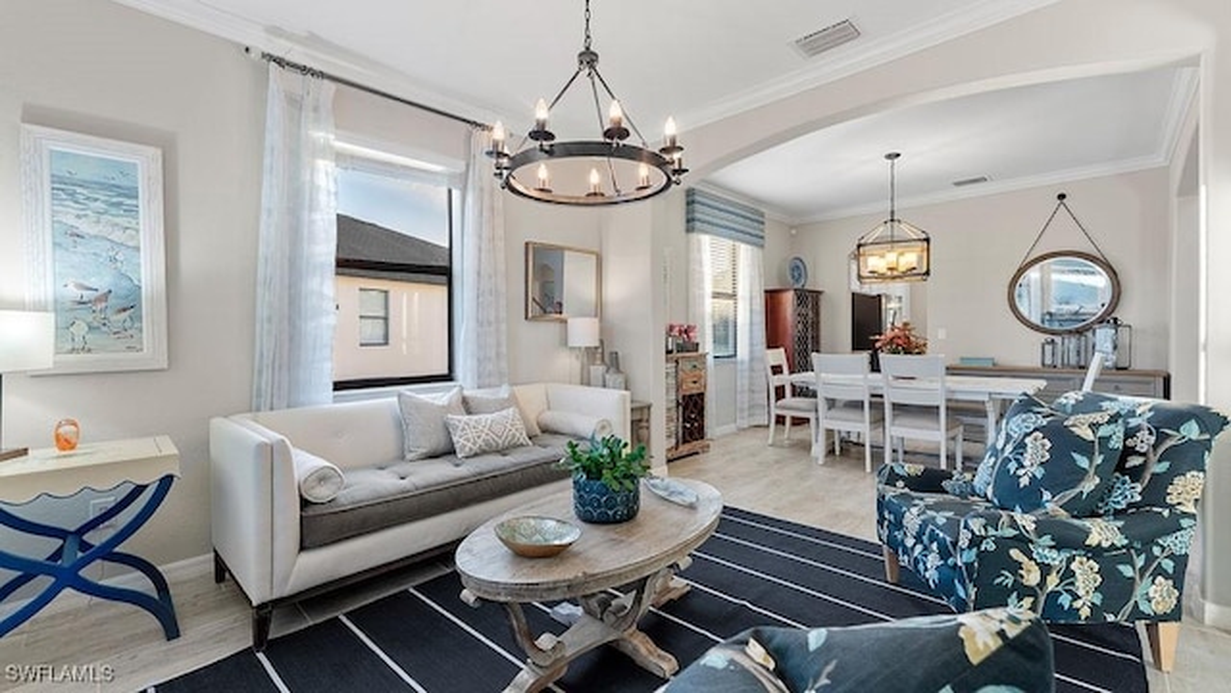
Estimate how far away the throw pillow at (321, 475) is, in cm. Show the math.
Edges: (310, 452), (310, 503)
Actual size ≈ 21.1 cm
Apparent size = 503 - 452 = 51 px
Focal length ≈ 540 px
Distance = focal length * actual size / apparent size = 540 * 21.1 / 51 = 223.4 cm
